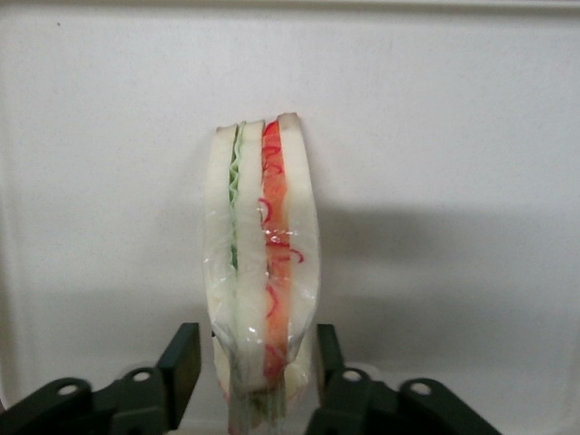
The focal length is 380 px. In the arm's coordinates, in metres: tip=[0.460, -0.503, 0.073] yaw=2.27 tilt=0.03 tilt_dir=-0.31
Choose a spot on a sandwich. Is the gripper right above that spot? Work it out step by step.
Sandwich: pixel (263, 273)
Where the gripper would land: (259, 341)
Gap right in the image: about 0.004 m
Gap up in the image: about 0.032 m
Image right, in the arm's axes = (cos(yaw), sin(yaw)) = (cos(2.27), sin(2.27)) = (-0.644, 0.765)
Image up, in the arm's axes = (-sin(yaw), cos(yaw)) = (-0.765, -0.644)
Move = gap right * image right + gap up * image up = 0.004 * (-0.644, 0.765) + 0.032 * (-0.765, -0.644) = (-0.027, -0.018) m
Goal = tip + move = (0.460, -0.503) + (-0.027, -0.018) = (0.433, -0.521) m
Distance to move = sqrt((-0.027)^2 + (-0.018)^2) = 0.032 m
Lined up (within 0.02 m)? 0.032 >= 0.02, so no
